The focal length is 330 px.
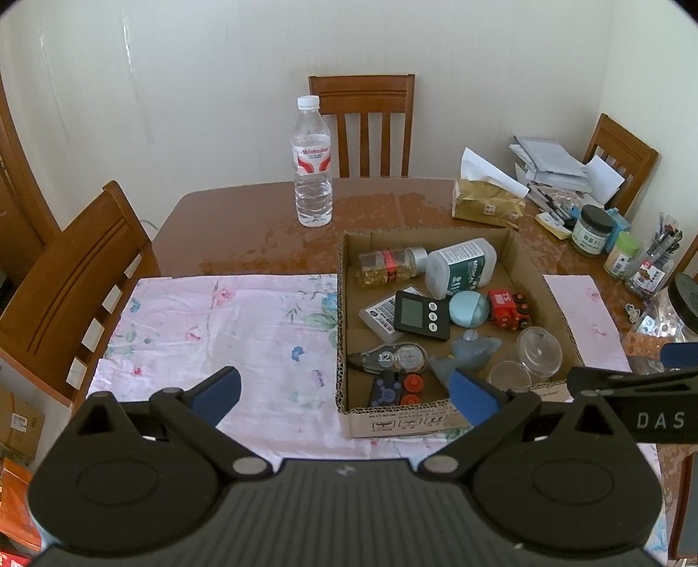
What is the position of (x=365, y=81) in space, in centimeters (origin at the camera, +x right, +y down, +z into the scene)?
(7.2, -76.4, 99.4)

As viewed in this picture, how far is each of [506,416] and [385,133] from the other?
1238mm

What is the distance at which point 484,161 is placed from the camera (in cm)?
47.3

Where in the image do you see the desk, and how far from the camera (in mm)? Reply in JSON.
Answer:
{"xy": [244, 227], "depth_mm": 563}

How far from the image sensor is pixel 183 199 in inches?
25.87

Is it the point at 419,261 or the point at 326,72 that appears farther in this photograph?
the point at 326,72

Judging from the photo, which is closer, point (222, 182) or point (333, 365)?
point (333, 365)

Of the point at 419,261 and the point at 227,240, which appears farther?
the point at 227,240

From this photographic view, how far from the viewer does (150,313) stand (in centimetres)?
42.3

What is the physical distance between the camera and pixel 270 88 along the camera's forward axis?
3.400 feet

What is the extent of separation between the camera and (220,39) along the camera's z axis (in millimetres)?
862

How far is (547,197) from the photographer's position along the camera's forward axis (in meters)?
0.601

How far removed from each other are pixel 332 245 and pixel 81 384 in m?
0.455

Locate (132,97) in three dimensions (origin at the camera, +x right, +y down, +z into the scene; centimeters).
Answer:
(-90.2, -83.1, 96.8)

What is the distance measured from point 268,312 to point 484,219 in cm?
40.6

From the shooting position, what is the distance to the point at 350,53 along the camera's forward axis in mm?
949

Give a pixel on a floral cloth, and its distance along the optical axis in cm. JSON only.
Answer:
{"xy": [210, 332], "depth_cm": 40.2}

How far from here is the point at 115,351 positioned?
376mm

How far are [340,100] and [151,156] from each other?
0.880m
